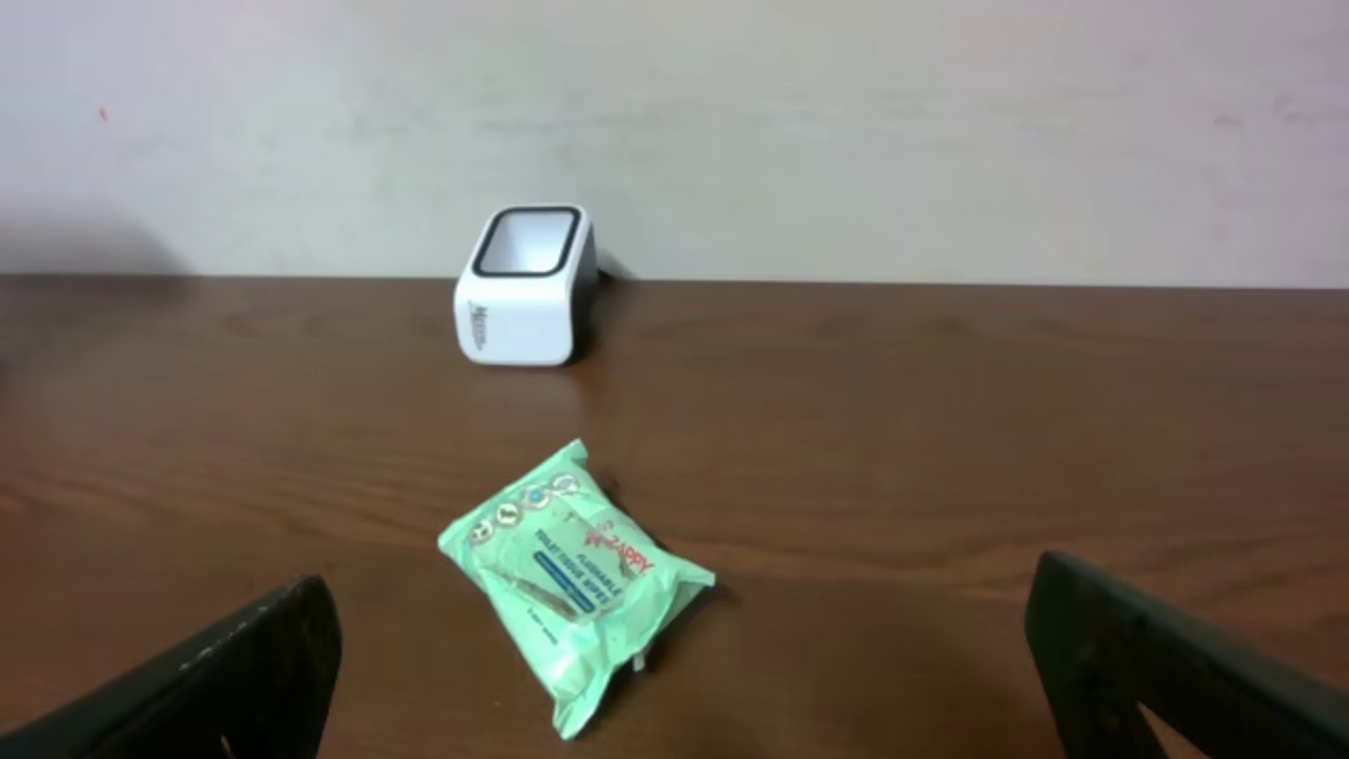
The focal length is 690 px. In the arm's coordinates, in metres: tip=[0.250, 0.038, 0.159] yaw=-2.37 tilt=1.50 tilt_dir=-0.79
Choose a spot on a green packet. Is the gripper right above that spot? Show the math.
Green packet: at (587, 589)
Where the gripper would land: below the image
Offset right in the image ≈ -0.044 m
Offset up in the image ≈ 0.136 m
Image right, in the arm's axes = (cos(yaw), sin(yaw)) = (cos(-2.37), sin(-2.37)) = (-0.717, -0.697)
Image up, in the arm's axes = (-sin(yaw), cos(yaw)) = (0.697, -0.717)
Move = offset right * image right + offset up * image up = -0.044 * (-0.717, -0.697) + 0.136 * (0.697, -0.717) = (0.126, -0.067) m
New position = tip + move = (0.250, 0.038) + (0.126, -0.067) = (0.376, -0.029) m
Distance to move = sqrt(0.126^2 + (-0.067)^2) = 0.143 m
Lined up (within 0.02 m)? 0.143 >= 0.02, so no
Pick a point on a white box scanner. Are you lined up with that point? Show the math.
White box scanner: at (532, 273)
Where the gripper would land: below the image
Offset right in the image ≈ -0.106 m
Offset up in the image ≈ 0.390 m
Image right, in the arm's axes = (cos(yaw), sin(yaw)) = (cos(-2.37), sin(-2.37)) = (-0.717, -0.697)
Image up, in the arm's axes = (-sin(yaw), cos(yaw)) = (0.697, -0.717)
Move = offset right * image right + offset up * image up = -0.106 * (-0.717, -0.697) + 0.390 * (0.697, -0.717) = (0.348, -0.206) m
New position = tip + move = (0.250, 0.038) + (0.348, -0.206) = (0.598, -0.168) m
Distance to move = sqrt(0.348^2 + (-0.206)^2) = 0.404 m
Lined up (within 0.02 m)? 0.404 >= 0.02, so no
